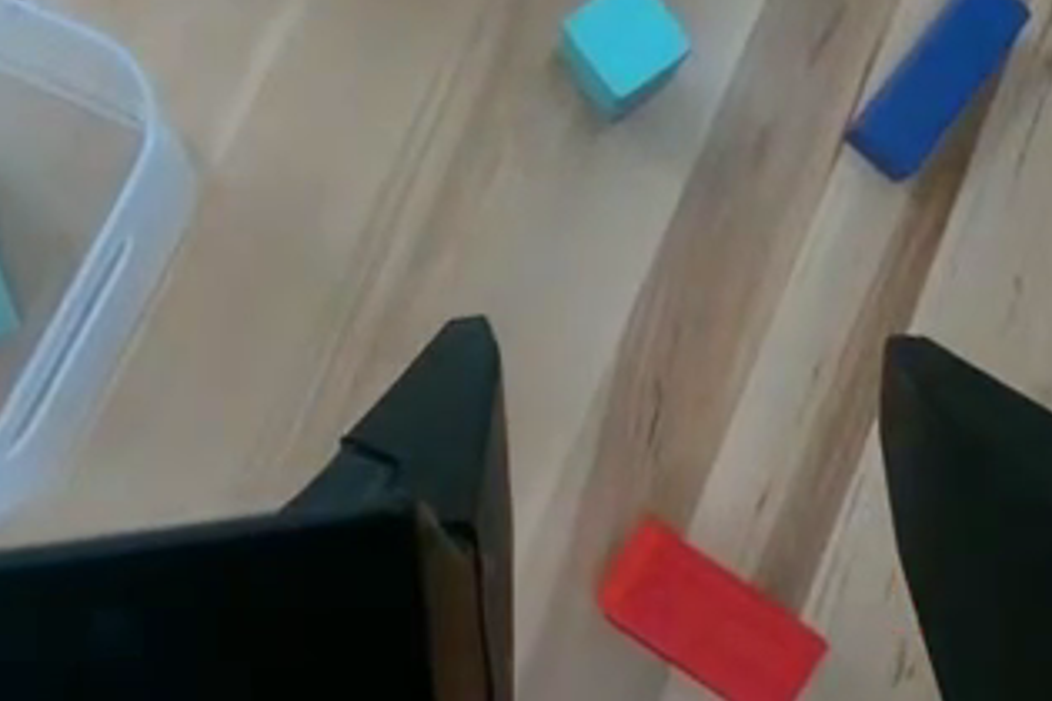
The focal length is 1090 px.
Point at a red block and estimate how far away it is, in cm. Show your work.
Pixel: (682, 605)
Edge pixels: (615, 558), (799, 686)
Size in the image = sqrt((799 - 615)^2 + (686 - 558)^2) = 224 px
Physical size ≈ 6.5 cm
Depth = focal length * physical size / size in the image = 1090 * 6.5 / 224 = 31.6 cm
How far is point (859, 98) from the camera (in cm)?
37.4
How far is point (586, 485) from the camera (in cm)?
33.8
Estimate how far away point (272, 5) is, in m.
0.34
